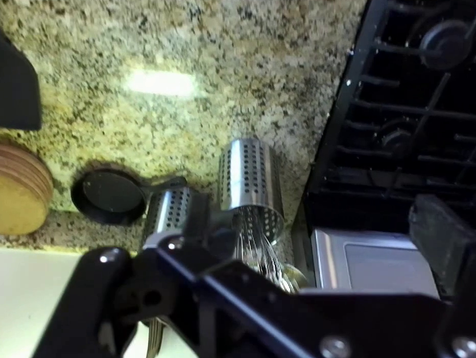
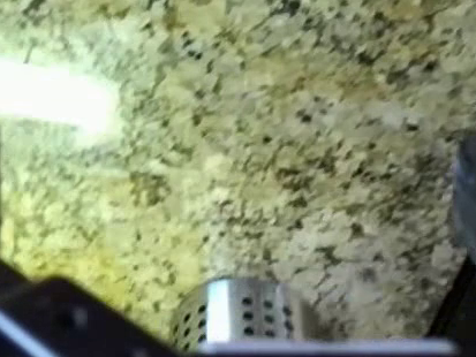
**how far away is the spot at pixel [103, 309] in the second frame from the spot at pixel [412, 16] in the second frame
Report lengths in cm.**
roughly 49.3 centimetres

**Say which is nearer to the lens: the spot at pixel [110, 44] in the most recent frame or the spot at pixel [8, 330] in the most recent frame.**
the spot at pixel [8, 330] in the most recent frame

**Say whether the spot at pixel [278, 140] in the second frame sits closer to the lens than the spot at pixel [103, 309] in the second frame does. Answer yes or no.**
no

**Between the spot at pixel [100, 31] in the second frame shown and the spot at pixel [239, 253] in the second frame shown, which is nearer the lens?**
the spot at pixel [100, 31] in the second frame shown

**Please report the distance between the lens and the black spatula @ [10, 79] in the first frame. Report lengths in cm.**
roughly 64.8 centimetres

